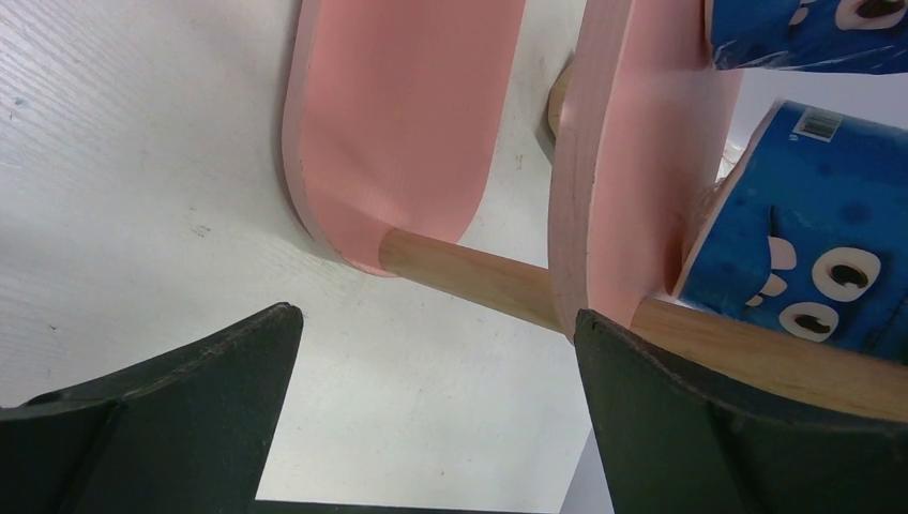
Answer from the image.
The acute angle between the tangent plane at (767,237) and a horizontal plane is 87°.
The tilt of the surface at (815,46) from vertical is 0°.
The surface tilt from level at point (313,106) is 2°.
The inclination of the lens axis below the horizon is 37°.
